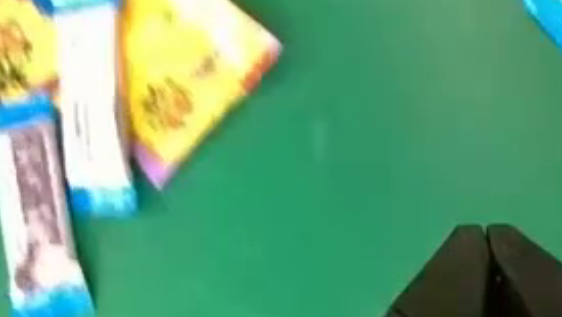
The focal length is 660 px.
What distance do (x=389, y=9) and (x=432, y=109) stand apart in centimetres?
4.5

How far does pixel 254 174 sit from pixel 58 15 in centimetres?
10.7

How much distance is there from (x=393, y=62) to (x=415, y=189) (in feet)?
0.170

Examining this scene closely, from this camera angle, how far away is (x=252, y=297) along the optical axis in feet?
0.889

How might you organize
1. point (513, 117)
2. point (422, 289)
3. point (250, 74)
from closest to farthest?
point (422, 289), point (513, 117), point (250, 74)

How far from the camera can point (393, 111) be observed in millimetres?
259

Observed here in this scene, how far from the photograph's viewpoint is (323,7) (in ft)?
0.903

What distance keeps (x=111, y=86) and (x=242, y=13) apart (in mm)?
60

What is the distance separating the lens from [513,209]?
9.38 inches

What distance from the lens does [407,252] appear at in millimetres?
251

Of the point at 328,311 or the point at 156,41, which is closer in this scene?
the point at 328,311

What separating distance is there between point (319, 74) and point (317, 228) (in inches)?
2.43

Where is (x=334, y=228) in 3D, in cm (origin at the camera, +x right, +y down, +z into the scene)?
(2.2, 2.7, 26.2)

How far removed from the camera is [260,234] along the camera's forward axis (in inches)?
10.74

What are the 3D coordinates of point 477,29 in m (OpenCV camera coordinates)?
(0.077, -0.051, 0.251)

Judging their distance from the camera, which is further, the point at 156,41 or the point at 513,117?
the point at 156,41

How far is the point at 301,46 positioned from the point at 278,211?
68 millimetres

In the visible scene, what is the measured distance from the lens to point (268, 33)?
282mm

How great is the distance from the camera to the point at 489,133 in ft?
0.803

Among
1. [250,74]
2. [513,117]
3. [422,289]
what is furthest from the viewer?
[250,74]

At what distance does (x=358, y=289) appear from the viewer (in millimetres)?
256

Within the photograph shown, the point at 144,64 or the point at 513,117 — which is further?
the point at 144,64

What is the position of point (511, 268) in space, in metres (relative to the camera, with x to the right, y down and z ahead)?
(0.030, 0.015, 0.083)
